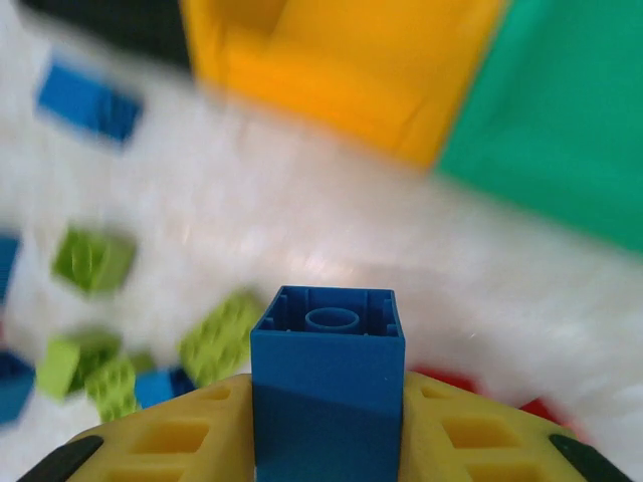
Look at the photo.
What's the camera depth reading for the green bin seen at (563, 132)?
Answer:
Maybe 0.185 m.
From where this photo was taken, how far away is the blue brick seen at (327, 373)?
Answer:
Roughly 0.081 m from the viewpoint.
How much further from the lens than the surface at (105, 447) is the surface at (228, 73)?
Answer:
Around 0.121 m, I think.
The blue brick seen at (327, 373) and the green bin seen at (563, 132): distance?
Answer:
Best guess: 0.173 m.
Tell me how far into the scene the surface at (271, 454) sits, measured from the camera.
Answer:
The camera is 0.086 m from the surface at (271, 454).
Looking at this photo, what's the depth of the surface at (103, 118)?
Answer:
Maybe 0.214 m.
